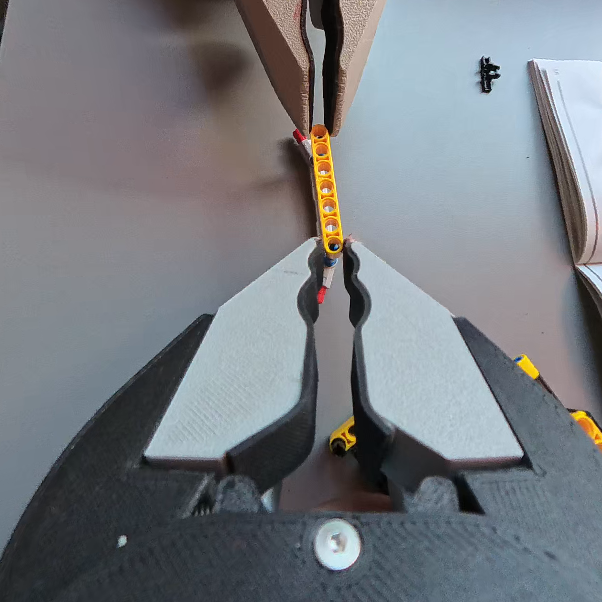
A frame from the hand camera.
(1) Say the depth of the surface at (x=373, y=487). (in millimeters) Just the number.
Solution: 164
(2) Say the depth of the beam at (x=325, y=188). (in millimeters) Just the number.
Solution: 155
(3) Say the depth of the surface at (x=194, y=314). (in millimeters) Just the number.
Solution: 170
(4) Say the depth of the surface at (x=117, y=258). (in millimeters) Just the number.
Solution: 172
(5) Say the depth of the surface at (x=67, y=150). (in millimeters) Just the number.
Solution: 178
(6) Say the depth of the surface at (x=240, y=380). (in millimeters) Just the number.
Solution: 81
